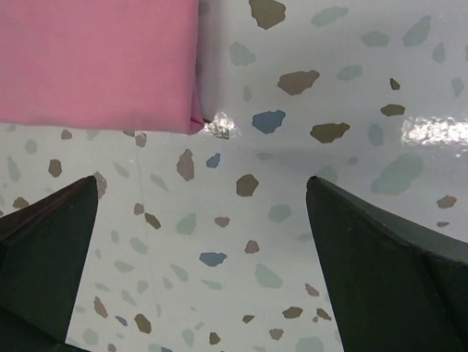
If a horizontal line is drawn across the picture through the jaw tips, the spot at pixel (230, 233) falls below it.
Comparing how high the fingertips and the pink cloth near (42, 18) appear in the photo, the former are lower.
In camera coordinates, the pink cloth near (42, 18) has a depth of 9.0 inches.
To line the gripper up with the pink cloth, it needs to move 4.0 inches to the left.
